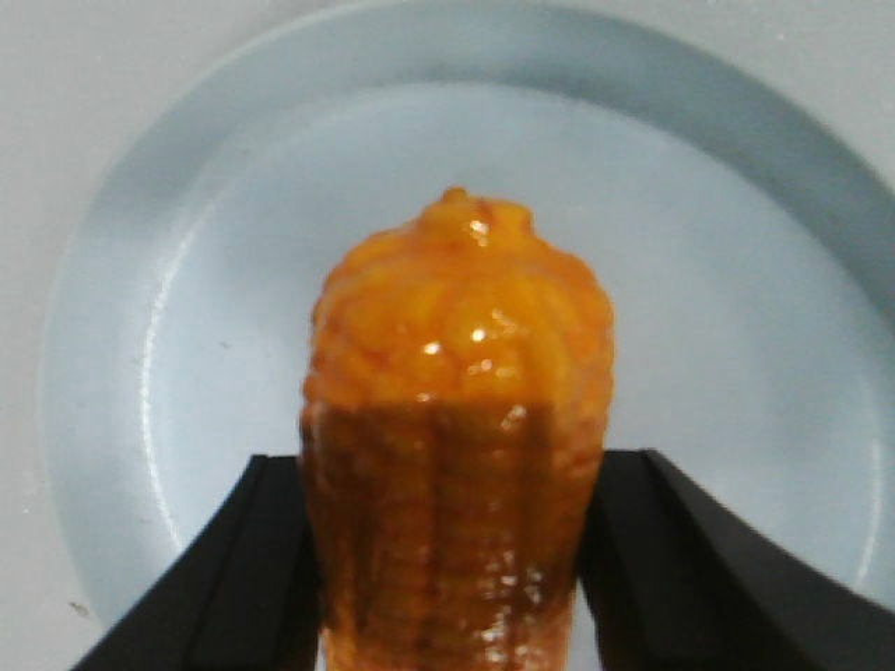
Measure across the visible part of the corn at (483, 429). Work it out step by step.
True size ≈ 4.2 cm
Endpoints: (301, 429), (606, 429)
Size in pixels = 606 − 301 = 305 px
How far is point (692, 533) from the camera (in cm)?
8.8
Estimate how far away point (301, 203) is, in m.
0.143
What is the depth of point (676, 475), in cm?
10.0
